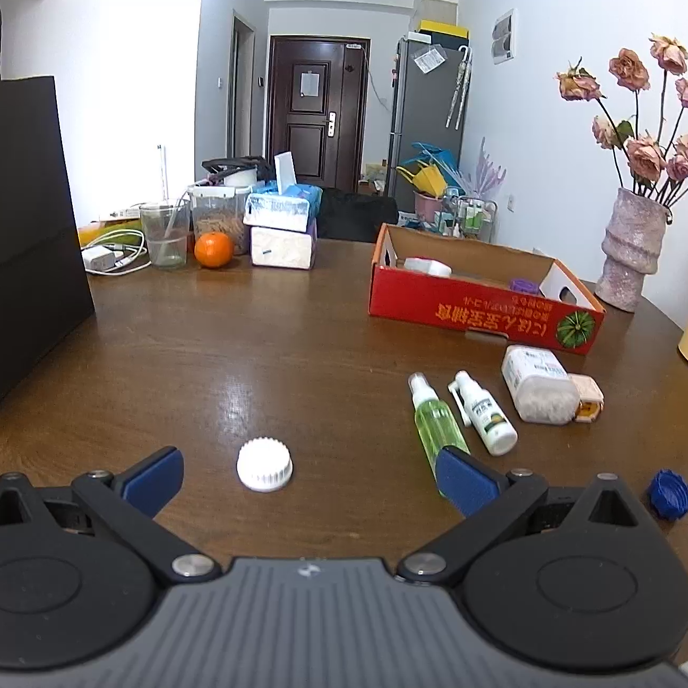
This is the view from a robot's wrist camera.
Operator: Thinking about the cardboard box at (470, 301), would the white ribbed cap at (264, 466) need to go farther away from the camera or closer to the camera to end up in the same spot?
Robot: farther
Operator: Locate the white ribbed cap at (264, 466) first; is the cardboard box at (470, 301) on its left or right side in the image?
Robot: right
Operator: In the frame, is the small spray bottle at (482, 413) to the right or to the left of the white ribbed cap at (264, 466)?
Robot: right
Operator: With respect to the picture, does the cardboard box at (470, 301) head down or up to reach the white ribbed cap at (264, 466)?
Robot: down
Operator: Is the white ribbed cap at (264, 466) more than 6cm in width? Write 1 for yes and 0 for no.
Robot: 0
